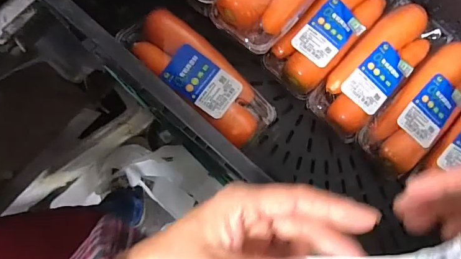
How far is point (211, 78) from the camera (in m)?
0.494
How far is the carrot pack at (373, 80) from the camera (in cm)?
56.2
